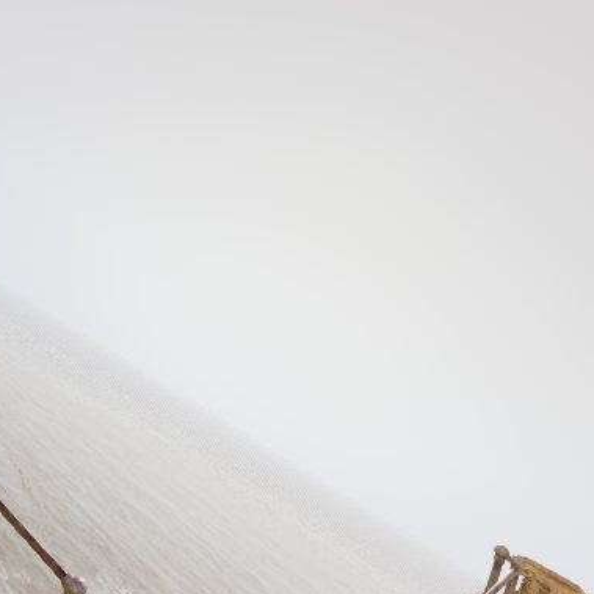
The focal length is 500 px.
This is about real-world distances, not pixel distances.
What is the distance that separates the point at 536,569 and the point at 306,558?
6807 centimetres

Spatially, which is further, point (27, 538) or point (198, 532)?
point (198, 532)

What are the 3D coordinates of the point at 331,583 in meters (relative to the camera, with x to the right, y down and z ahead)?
(3.03, 31.17, 62.26)

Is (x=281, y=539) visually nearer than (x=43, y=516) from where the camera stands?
No

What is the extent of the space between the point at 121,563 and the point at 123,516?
8.52 m

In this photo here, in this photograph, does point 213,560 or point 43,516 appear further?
point 213,560

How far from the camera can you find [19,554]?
22.1 meters

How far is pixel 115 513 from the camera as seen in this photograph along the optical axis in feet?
118

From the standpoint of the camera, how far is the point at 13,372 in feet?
214

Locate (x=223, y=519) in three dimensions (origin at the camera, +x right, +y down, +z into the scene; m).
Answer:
(-8.71, 23.80, 58.60)

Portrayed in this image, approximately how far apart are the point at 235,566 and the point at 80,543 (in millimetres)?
18724

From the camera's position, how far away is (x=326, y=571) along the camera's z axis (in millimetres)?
68531

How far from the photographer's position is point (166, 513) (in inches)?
1783

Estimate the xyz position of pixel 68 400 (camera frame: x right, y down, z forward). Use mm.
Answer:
(-33308, 14476, 71199)

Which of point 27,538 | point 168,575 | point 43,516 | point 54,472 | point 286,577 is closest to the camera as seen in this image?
point 27,538

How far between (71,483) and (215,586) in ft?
39.0

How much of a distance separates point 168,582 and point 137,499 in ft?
47.2

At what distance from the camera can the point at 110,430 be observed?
227 feet

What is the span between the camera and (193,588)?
32.2m

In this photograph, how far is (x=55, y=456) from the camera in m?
39.8

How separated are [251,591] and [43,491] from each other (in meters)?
17.1

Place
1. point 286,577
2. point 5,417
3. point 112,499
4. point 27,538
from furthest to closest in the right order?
point 286,577, point 5,417, point 112,499, point 27,538

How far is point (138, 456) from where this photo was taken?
63060 millimetres
